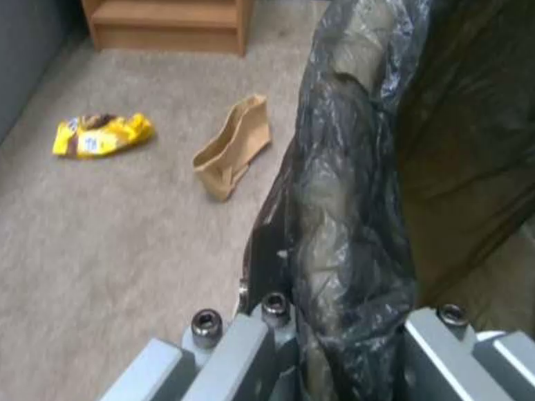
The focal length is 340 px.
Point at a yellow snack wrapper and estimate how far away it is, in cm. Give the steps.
Pixel: (97, 135)
Edges: (54, 140), (153, 129)
Apparent size = √((153 - 54)² + (140 - 129)²) = 100 px
True size ≈ 18.8 cm
Depth = focal length · true size / apparent size = 340 · 18.8 / 100 = 63.9 cm
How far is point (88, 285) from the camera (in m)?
0.50
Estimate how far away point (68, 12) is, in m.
0.90
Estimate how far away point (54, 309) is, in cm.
47.7
